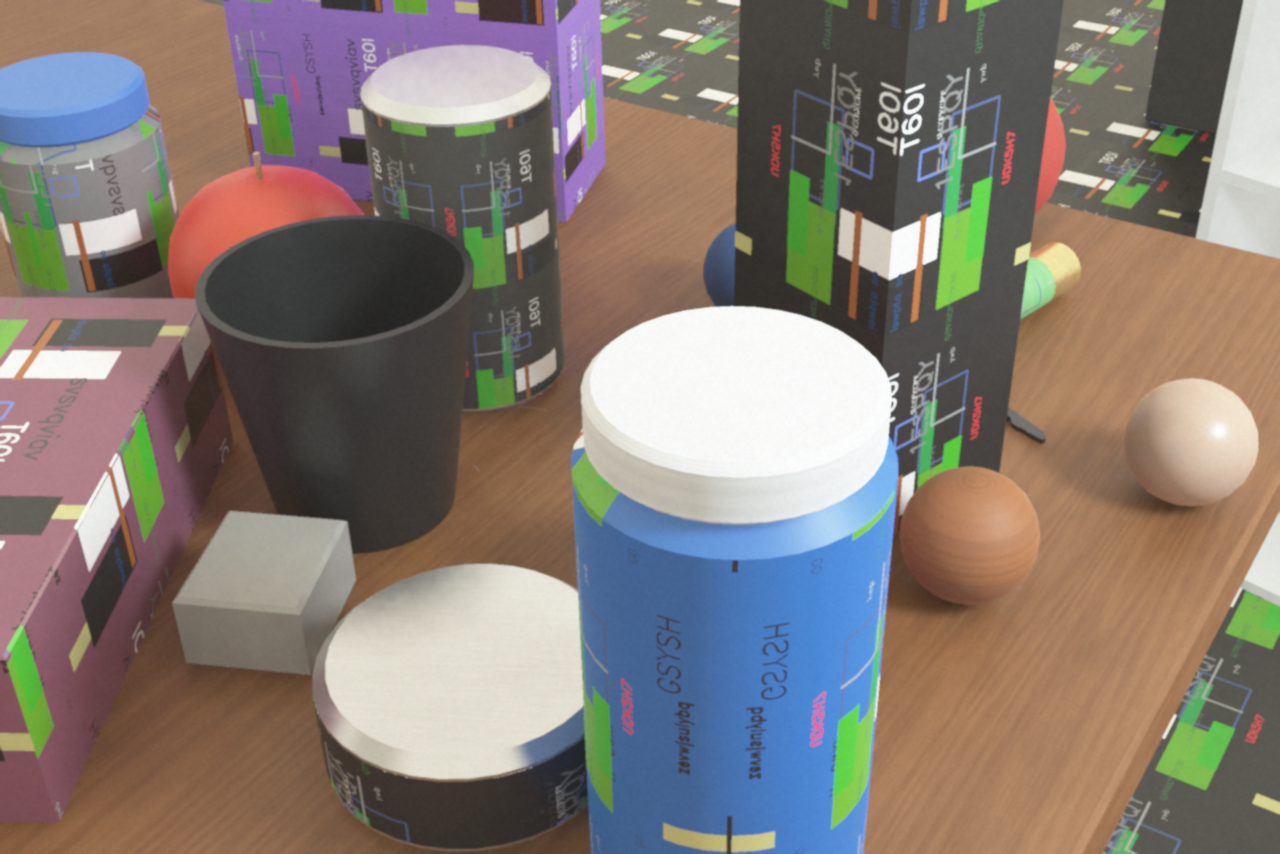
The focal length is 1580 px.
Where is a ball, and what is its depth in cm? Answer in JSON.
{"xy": [969, 535], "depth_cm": 47.1}
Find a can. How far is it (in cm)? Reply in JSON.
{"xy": [457, 708], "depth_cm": 41.3}
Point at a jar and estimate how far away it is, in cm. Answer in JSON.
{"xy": [84, 179], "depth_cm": 60.0}
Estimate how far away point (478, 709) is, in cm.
41.3
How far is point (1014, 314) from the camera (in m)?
0.515
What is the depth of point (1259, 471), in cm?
55.4
